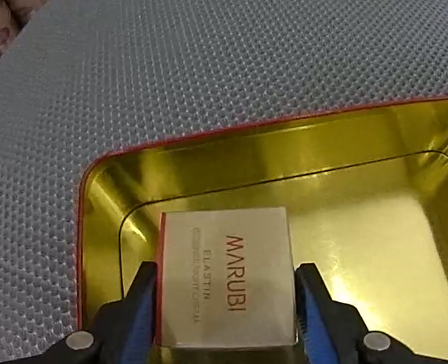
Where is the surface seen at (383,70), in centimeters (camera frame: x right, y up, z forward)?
(9.9, 6.8, 20.3)

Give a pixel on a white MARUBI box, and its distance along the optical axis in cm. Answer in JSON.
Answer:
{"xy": [227, 279], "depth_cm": 10.9}

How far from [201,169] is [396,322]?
0.106 m

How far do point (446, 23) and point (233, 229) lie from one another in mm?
237

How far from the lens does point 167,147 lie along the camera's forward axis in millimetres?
129

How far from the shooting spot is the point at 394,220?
0.155 meters

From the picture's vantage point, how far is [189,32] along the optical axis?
23.5cm

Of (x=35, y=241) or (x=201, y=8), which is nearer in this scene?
(x=35, y=241)

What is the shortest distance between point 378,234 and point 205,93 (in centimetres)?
12.4

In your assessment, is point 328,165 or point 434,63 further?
point 434,63

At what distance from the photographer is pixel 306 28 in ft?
0.740

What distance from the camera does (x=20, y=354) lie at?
144mm

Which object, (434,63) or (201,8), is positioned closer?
(434,63)

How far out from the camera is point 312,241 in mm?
155

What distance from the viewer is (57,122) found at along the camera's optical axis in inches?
8.24

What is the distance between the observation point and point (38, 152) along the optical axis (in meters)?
0.200

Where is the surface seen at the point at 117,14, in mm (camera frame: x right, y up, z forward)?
(-84, 130, 256)
